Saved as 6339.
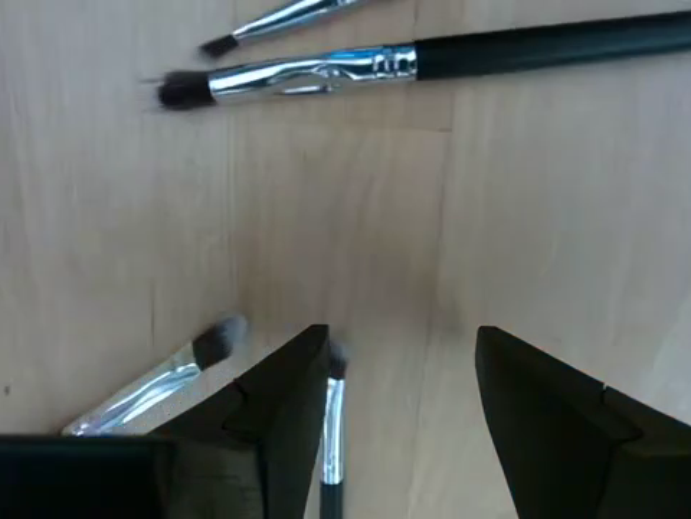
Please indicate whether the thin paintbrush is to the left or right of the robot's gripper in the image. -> Right.
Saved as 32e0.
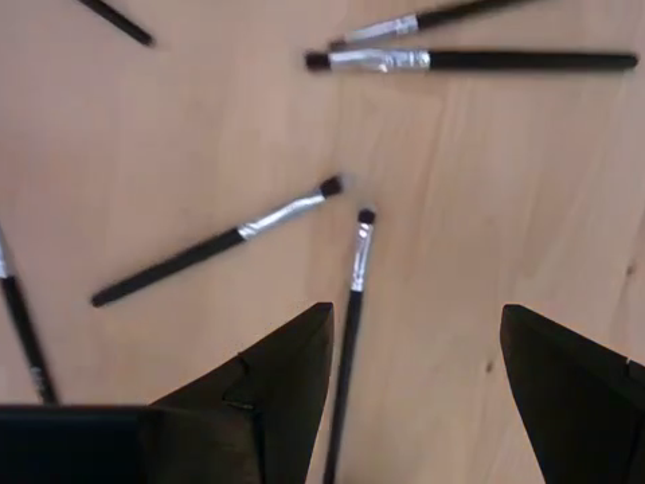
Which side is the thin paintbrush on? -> Left.
